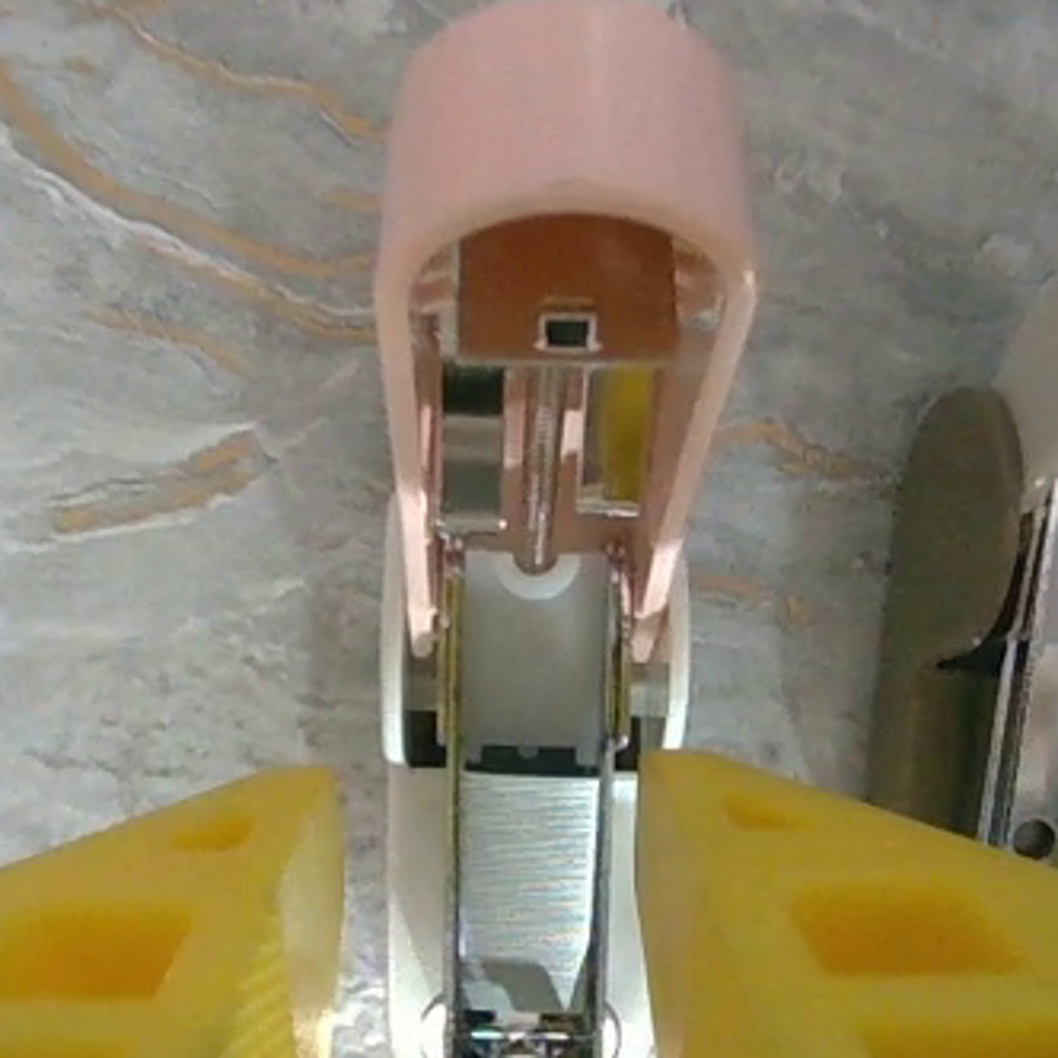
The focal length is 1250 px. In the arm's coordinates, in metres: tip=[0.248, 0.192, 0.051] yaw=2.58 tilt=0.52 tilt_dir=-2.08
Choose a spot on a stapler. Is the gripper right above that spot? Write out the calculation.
Stapler: pixel (552, 221)
Going straight down, the gripper lands at: (495, 756)
Error right in the picture ~ 0.005 m
Error up in the picture ~ 0.041 m
Picture right, in the arm's axes = (cos(yaw), sin(yaw)) = (cos(2.58), sin(2.58)) = (-0.846, 0.533)
Picture up, in the arm's axes = (-sin(yaw), cos(yaw)) = (-0.533, -0.846)
Move = error right * picture right + error up * picture up = 0.005 * (-0.846, 0.533) + 0.041 * (-0.533, -0.846) = (-0.026, -0.032) m
Goal = tip + move = (0.248, 0.192) + (-0.026, -0.032) = (0.222, 0.160) m
Distance to move = sqrt((-0.026)**2 + (-0.032)**2) = 0.041 m
Lined up (within 0.02 m)? 0.041 >= 0.02, so no
